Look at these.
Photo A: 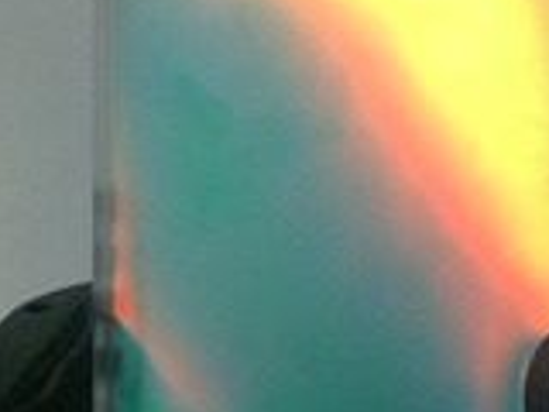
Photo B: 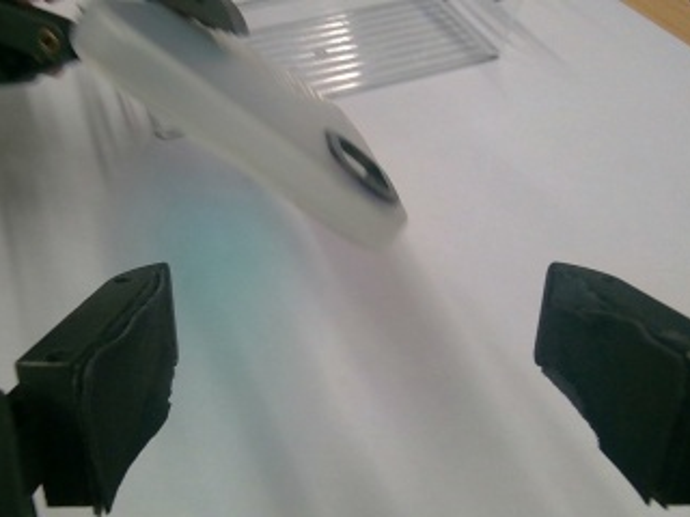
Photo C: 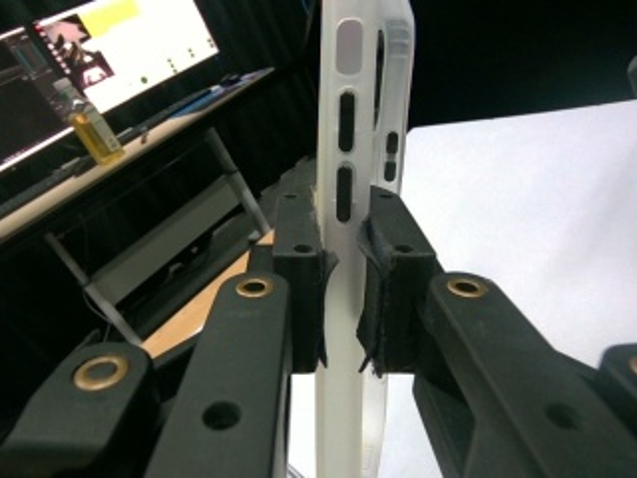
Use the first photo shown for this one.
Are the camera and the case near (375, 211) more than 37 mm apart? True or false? true
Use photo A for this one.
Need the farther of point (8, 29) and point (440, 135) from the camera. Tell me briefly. Point (8, 29) is further away.
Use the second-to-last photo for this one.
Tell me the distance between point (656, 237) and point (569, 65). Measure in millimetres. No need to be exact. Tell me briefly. Around 153 mm, point to point.
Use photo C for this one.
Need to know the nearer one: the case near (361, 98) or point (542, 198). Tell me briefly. The case near (361, 98) is the nearer one.
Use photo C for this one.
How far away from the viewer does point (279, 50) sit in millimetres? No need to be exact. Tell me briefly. About 2475 mm.
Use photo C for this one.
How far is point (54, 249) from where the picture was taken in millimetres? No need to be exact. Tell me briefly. It's about 1381 mm away.
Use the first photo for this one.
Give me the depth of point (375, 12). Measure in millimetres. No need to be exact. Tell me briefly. Roughly 84 mm.
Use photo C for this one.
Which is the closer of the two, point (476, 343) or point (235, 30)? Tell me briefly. Point (476, 343), by the look of it.
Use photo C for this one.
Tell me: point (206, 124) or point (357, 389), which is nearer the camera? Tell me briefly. Point (357, 389) sits closer.
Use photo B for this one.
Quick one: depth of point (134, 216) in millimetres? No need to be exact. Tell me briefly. About 247 mm.
